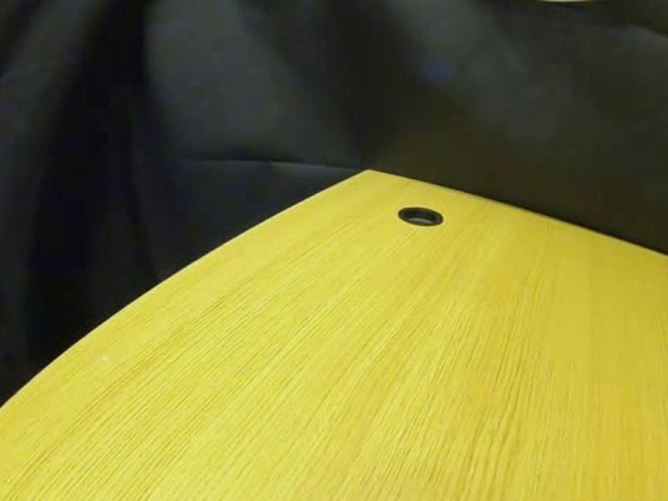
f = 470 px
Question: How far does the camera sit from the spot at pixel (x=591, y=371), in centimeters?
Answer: The estimated depth of the spot at pixel (x=591, y=371) from the camera is 27.9 centimeters.

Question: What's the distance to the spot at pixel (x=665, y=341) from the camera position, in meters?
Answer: The range from the camera to the spot at pixel (x=665, y=341) is 0.315 meters.

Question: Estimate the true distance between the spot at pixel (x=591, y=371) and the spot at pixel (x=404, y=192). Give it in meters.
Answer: The spot at pixel (x=591, y=371) and the spot at pixel (x=404, y=192) are 0.370 meters apart.

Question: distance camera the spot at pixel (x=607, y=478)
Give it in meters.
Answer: The distance between the lens and the spot at pixel (x=607, y=478) is 0.188 meters.

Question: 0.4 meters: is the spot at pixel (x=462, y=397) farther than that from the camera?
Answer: no

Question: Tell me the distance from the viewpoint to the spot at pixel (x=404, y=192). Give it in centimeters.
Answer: The range from the camera to the spot at pixel (x=404, y=192) is 58.6 centimeters.

